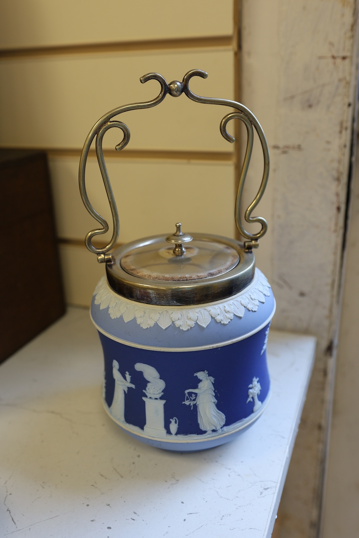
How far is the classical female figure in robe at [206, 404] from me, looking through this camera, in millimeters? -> 492 millimeters
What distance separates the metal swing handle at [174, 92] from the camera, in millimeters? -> 475 millimeters
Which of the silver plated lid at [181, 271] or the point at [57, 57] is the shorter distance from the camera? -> the silver plated lid at [181, 271]
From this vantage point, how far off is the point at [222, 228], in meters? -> 0.655 meters
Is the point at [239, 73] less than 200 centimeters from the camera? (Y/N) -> Y
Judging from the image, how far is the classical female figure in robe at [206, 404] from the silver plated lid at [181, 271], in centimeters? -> 9.8 centimeters
